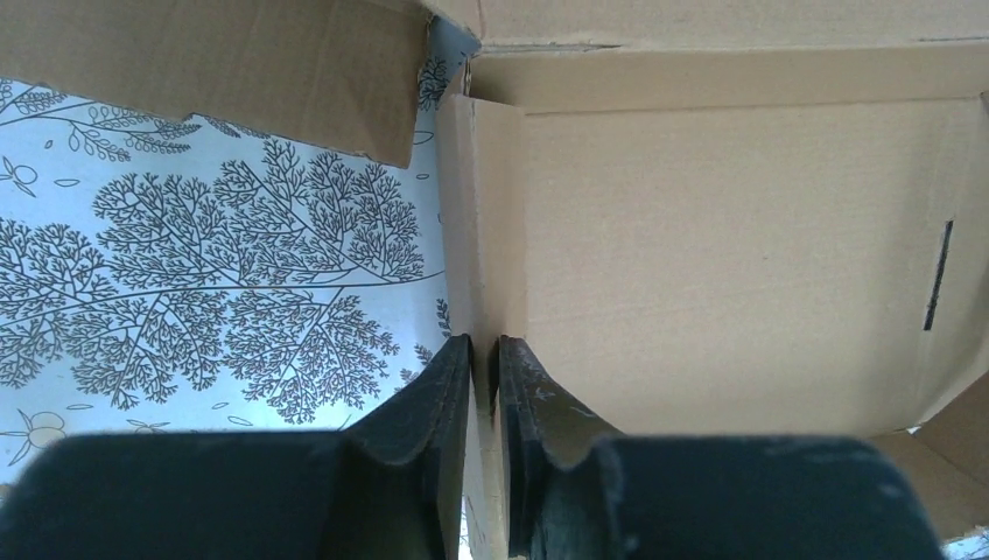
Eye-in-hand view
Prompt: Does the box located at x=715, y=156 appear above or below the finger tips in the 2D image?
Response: Above.

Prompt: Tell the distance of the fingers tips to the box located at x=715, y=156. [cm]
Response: Approximately 13.1 cm.

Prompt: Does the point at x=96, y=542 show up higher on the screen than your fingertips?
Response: No.

